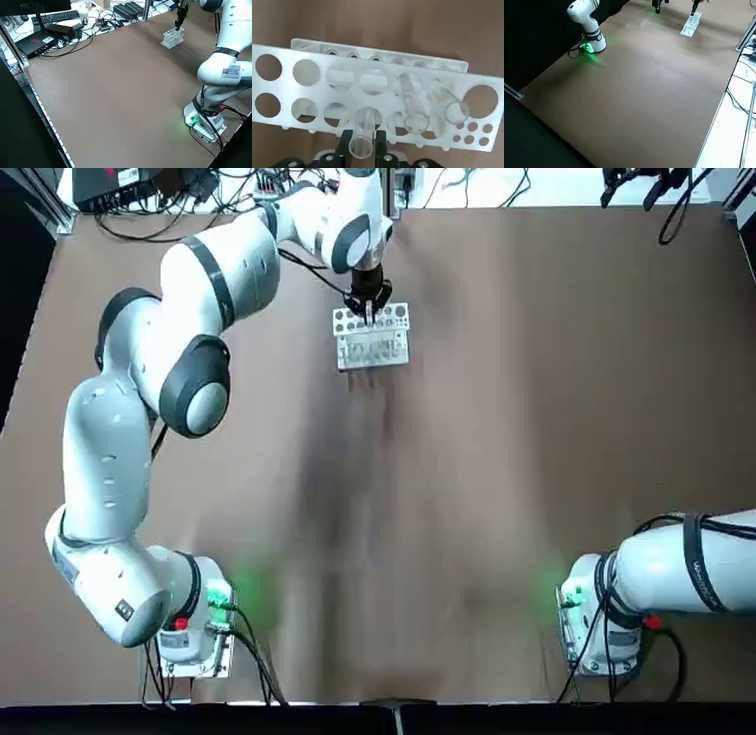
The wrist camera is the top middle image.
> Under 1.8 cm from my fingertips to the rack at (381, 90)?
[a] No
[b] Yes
[a] No
